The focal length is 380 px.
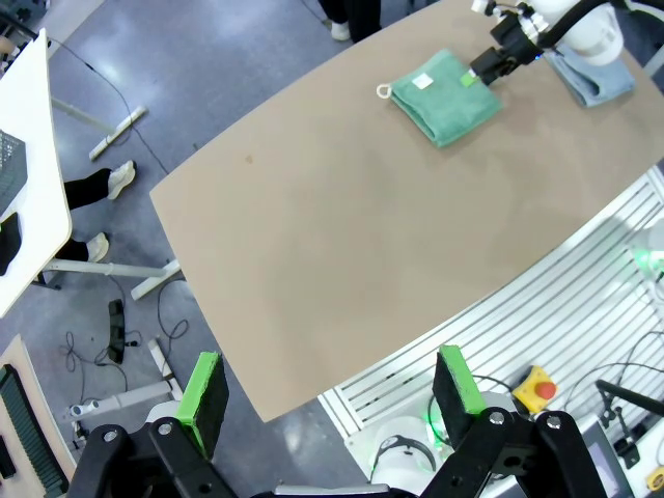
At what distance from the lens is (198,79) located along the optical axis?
1897 mm

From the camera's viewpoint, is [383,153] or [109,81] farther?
[109,81]

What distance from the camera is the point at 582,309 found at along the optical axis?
72.7cm

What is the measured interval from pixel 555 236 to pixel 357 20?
1.168 metres

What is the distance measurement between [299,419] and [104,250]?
1.411m

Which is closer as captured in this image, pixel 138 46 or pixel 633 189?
pixel 633 189

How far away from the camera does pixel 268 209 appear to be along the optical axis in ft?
2.500

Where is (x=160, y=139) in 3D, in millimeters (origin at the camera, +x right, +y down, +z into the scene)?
(-965, -656, 1910)

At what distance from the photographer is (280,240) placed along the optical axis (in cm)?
74.9

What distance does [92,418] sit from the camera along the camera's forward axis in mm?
1856

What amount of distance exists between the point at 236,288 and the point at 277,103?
16.35 inches

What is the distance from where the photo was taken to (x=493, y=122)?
680 millimetres

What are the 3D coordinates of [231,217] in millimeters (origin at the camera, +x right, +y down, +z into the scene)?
(-211, -81, 778)

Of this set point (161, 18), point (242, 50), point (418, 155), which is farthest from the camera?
point (161, 18)

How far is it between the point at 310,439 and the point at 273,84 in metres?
1.741

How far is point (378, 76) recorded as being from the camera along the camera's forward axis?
2.432ft

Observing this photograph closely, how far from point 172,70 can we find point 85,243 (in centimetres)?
118.3

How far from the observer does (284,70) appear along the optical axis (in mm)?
1776

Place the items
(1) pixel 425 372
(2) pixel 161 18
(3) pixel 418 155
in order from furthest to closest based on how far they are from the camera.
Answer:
(2) pixel 161 18 > (1) pixel 425 372 > (3) pixel 418 155

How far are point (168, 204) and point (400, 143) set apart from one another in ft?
1.767

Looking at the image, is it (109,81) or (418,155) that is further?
(109,81)

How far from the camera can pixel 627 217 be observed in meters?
0.716

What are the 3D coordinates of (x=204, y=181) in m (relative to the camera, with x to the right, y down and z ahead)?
(-0.284, -0.168, 0.804)
